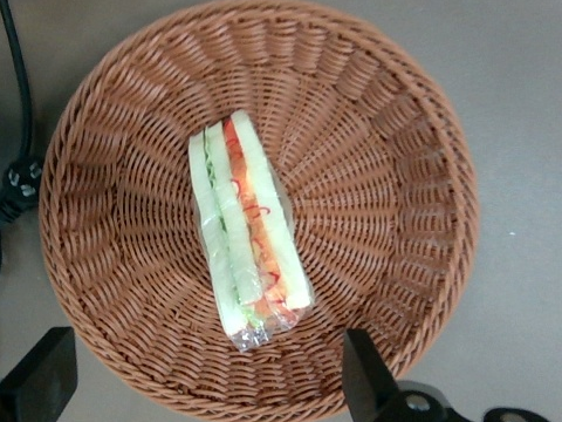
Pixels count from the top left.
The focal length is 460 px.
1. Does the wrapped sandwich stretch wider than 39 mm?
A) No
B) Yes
B)
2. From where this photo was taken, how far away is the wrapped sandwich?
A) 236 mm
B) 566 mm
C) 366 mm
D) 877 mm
A)
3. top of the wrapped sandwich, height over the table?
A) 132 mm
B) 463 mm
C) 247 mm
A)
